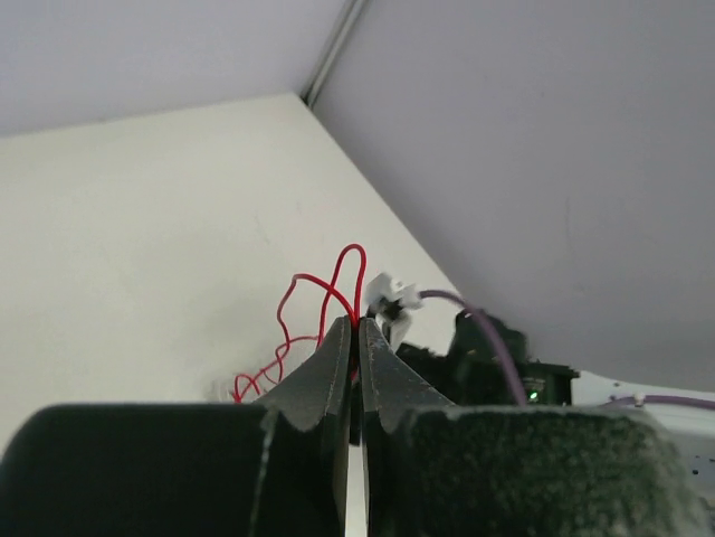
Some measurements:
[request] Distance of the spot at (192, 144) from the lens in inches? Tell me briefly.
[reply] 28.8 in, roughly.
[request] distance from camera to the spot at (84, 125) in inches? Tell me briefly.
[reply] 25.5 in, roughly.
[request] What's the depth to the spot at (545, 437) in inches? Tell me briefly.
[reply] It's roughly 1.3 in from the lens.
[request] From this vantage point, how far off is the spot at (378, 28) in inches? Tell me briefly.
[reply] It's about 32.2 in away.
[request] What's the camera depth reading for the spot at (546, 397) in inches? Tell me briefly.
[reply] Looks like 15.0 in.
